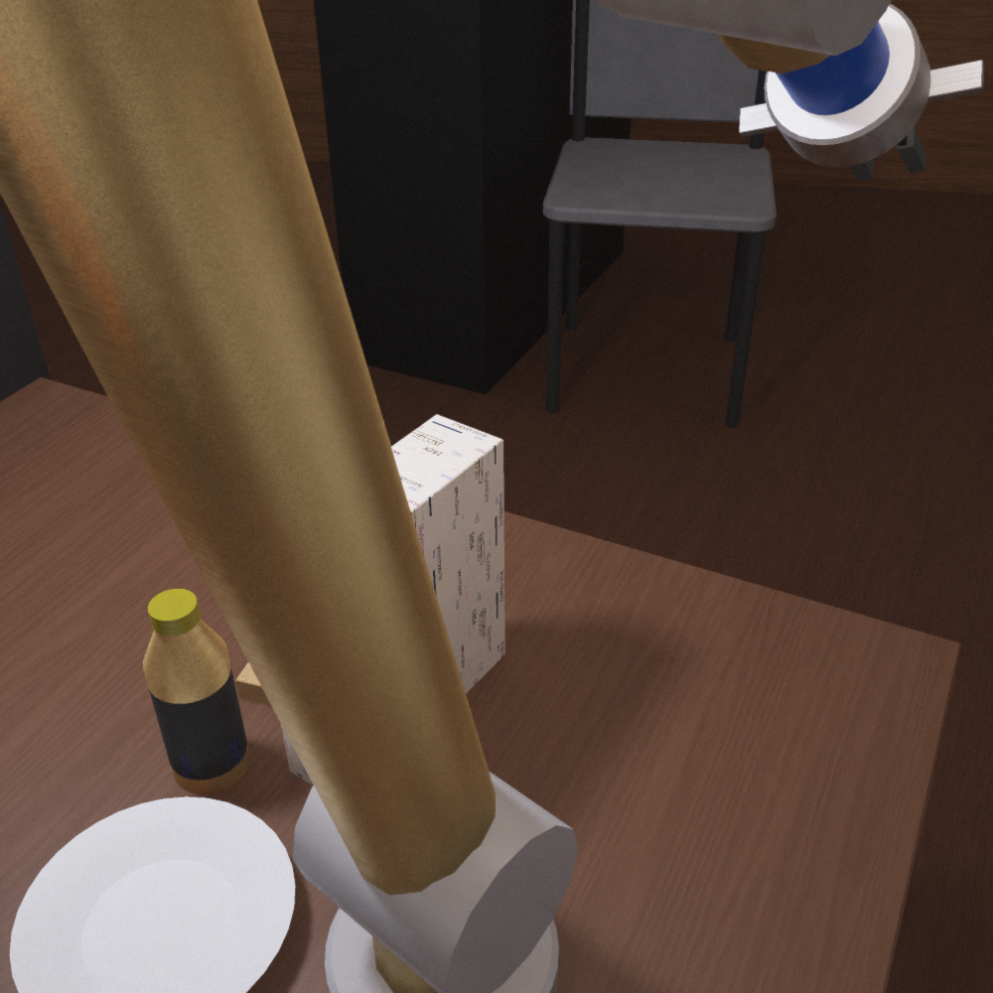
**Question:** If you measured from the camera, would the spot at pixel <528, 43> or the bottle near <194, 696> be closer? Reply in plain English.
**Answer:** That would be the bottle near <194, 696>.

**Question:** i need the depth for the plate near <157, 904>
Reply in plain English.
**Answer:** 68.2cm.

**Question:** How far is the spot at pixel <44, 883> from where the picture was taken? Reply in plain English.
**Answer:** Approximately 67.8cm.

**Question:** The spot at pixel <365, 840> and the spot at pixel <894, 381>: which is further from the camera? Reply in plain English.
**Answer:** My answer is the spot at pixel <894, 381>.

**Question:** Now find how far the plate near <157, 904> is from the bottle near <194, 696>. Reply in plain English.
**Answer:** Around 12.8cm.

